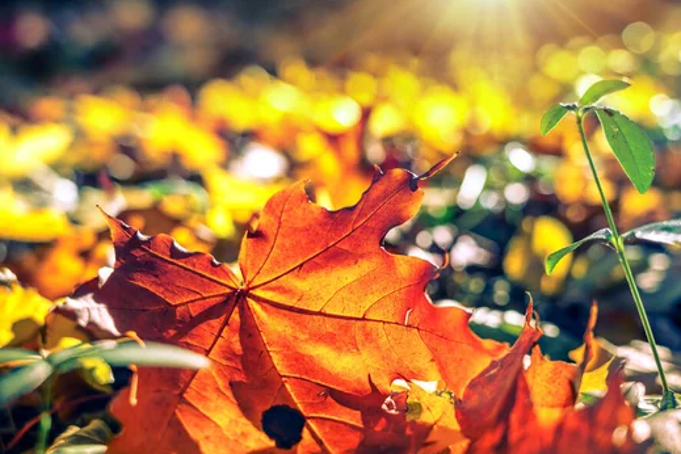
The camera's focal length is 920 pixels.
- What is the distance between the camera and the plant sprout at (640, 180)?
- 11.7 inches.
- Guess how far the green leaf at (150, 356) is from the lens.
- 9.0 inches.
- I want to know how far the sunlit leaf at (278, 354) is from the camera.
- 11.5 inches.
- i need the depth for the spot at (312, 249)
- 11.6 inches.
- distance camera the spot at (198, 403)
- 11.0 inches.
- I want to know how far the spot at (333, 423) is from the camera.
- 11.1 inches.
- What distance separates the spot at (562, 377) from the camera?
- 11.1 inches.
